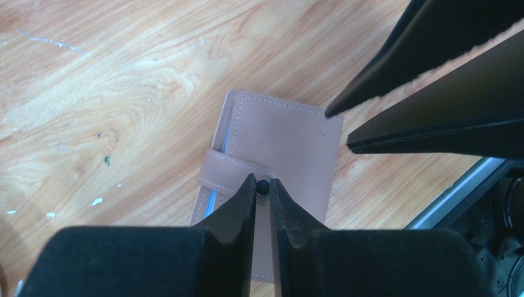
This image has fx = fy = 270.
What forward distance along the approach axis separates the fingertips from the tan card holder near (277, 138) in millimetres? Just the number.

39

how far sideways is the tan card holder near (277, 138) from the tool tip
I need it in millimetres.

right by 7

